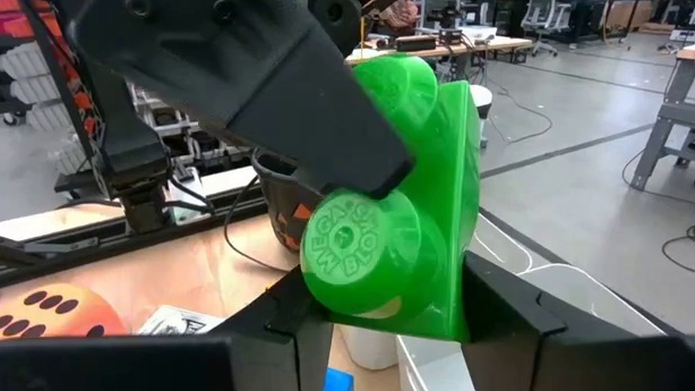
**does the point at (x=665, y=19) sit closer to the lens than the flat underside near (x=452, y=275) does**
No

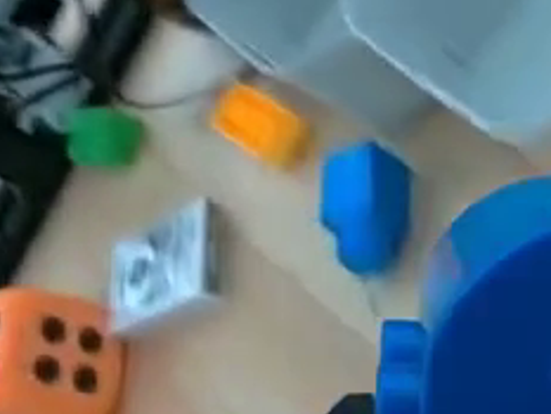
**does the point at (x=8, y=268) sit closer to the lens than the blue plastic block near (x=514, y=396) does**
No

